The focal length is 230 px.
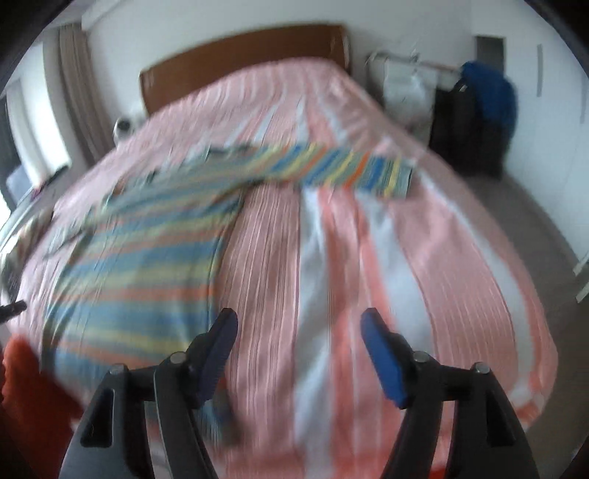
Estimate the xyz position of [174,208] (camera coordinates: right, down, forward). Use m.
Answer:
(-0.197, -0.070, 0.317)

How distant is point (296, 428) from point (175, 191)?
40.3 cm

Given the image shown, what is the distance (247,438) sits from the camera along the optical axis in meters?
0.116

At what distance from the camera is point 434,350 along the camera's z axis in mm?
131

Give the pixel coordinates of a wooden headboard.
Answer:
(235, 59)

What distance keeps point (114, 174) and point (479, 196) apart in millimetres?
1981

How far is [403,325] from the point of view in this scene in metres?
0.153

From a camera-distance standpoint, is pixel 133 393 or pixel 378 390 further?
pixel 378 390

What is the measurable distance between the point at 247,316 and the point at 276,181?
8.75 inches

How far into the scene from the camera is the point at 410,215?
24.2 cm

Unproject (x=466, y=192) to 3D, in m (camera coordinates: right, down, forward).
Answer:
(0.320, -0.113, 0.330)

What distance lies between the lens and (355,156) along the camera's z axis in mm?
356

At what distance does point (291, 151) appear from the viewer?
40.1 cm

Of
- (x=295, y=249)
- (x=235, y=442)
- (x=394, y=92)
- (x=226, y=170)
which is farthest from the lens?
(x=394, y=92)

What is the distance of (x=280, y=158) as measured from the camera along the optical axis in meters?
0.386

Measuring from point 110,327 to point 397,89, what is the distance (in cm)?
177.7

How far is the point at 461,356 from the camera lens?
0.121 m

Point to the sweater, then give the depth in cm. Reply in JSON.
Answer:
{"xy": [140, 265], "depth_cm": 23.5}

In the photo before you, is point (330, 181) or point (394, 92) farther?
point (394, 92)
